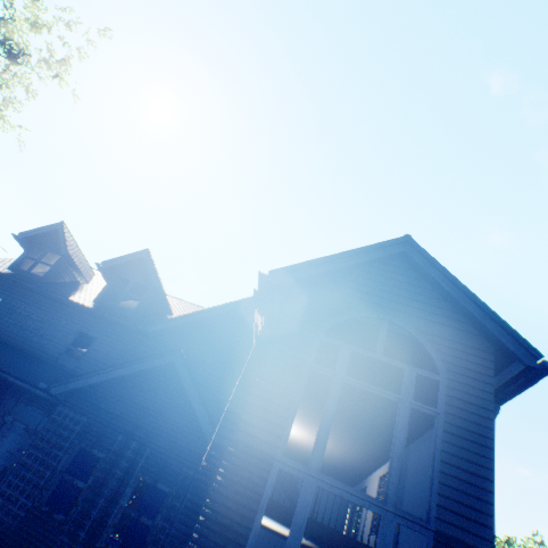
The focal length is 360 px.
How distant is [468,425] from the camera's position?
6714 mm

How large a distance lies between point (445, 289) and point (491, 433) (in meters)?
2.71

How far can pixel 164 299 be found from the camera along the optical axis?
15.9 metres

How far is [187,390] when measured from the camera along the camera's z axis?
10001 millimetres

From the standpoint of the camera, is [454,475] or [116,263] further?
[116,263]

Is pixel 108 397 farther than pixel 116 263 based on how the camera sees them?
No

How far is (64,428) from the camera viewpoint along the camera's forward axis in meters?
9.77

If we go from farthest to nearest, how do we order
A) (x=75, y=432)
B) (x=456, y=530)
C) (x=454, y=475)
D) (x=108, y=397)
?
1. (x=108, y=397)
2. (x=75, y=432)
3. (x=454, y=475)
4. (x=456, y=530)

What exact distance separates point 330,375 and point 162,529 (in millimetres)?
5641

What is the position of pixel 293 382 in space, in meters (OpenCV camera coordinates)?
(0.35, 2.07, 7.05)

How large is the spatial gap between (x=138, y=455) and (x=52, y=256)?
43.5ft

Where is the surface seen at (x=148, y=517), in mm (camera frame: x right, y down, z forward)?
(-3147, 6049, 9025)

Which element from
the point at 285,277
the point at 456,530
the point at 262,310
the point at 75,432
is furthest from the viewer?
the point at 75,432

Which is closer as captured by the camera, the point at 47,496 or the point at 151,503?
the point at 151,503

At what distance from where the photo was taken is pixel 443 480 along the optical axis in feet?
20.3

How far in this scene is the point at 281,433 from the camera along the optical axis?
649 cm

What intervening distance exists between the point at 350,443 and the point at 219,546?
10.3 m

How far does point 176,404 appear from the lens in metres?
10.3

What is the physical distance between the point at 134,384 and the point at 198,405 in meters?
2.23

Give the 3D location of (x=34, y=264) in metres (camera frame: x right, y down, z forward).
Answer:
(-11.41, -0.44, 16.48)

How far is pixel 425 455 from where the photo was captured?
10689 mm

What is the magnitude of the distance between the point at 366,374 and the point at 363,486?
10.9 metres

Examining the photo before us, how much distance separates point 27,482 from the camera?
898 centimetres
